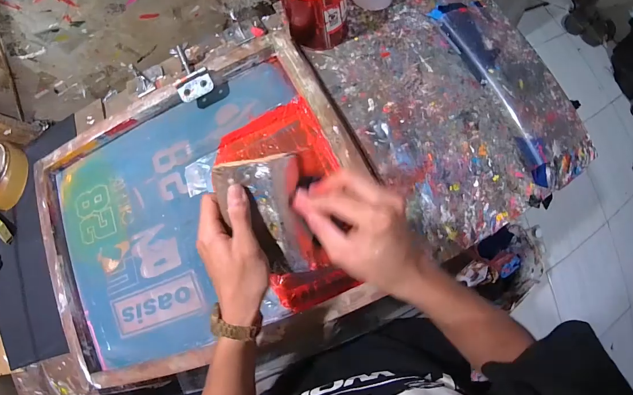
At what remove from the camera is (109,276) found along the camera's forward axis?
20.30 inches

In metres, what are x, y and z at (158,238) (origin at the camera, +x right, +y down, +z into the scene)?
(-0.251, 0.069, 0.526)

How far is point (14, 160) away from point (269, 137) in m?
0.558

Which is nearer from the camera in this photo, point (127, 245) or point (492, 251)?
point (127, 245)

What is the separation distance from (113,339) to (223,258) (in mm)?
353

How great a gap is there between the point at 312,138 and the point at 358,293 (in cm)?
24.7

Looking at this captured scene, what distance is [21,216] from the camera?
1.825 ft

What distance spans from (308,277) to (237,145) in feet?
0.782

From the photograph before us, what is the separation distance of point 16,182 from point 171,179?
15.52 inches

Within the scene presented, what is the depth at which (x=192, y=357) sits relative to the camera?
44.0 cm

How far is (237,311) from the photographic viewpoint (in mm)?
332

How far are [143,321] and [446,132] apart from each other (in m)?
0.574

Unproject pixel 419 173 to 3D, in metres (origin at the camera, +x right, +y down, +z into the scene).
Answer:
(0.159, -0.034, 0.527)

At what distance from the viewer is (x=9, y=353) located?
49.0cm

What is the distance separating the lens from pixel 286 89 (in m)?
0.575

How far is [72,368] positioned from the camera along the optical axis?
48.3 centimetres

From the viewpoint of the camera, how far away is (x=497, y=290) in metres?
0.932

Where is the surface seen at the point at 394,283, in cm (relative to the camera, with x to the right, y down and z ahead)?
(7.2, 7.8, 31.0)

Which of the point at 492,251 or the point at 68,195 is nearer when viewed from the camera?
the point at 68,195

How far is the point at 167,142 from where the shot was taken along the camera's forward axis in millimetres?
571
